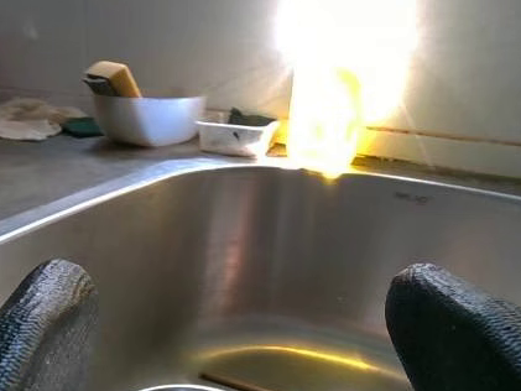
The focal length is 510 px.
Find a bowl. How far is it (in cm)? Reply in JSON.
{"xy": [144, 121], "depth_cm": 53.5}
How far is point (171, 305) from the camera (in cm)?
48.2
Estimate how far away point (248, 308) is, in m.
0.532
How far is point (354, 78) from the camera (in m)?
0.483
